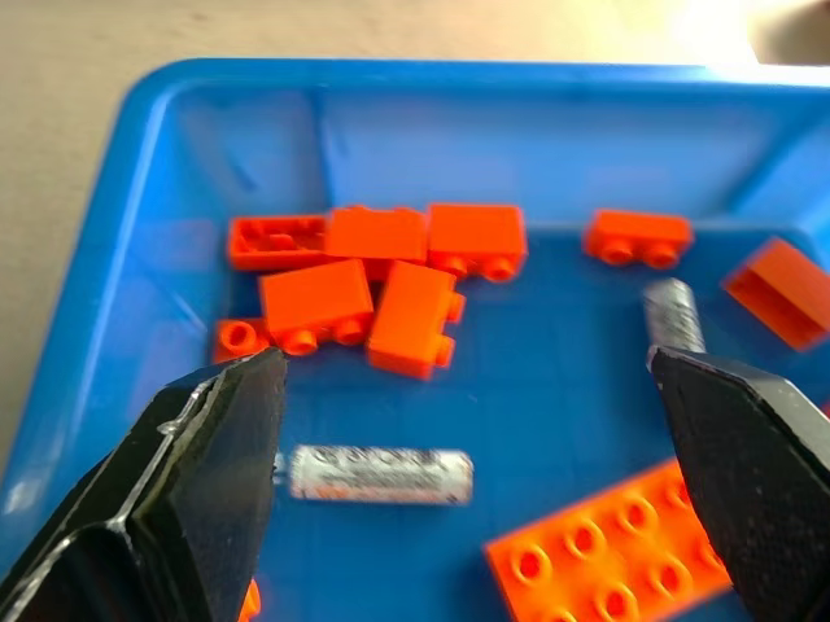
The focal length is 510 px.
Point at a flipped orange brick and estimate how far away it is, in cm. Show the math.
Pixel: (407, 344)
Edge pixels: (402, 374), (431, 269)
Size in the image = √((431 - 402)² + (374 - 269)²) = 109 px
Real size ≈ 3.3 cm
Depth = focal length · real size / size in the image = 510 · 3.3 / 109 = 15.4 cm
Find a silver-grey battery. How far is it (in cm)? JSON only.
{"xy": [672, 320], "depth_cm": 15.6}
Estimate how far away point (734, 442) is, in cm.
7.2
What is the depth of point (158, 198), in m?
0.127
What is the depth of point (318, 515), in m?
0.136
